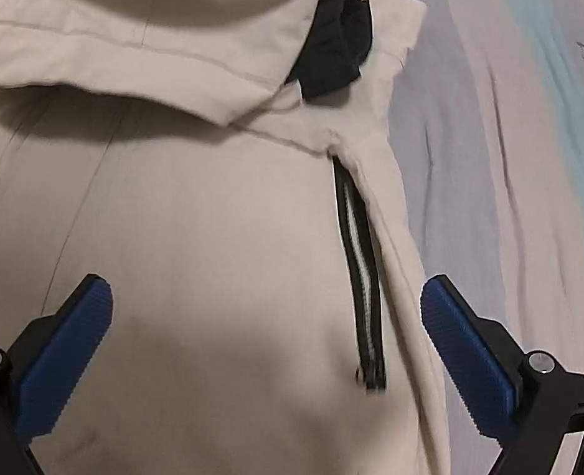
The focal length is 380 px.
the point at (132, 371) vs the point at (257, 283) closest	The point at (132, 371)
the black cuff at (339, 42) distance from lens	9.9 inches
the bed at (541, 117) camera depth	15.4 inches
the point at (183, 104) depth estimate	8.8 inches
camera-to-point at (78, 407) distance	6.8 inches
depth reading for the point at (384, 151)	11.4 inches
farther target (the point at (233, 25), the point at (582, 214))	The point at (582, 214)
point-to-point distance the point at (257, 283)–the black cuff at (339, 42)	7.0 inches
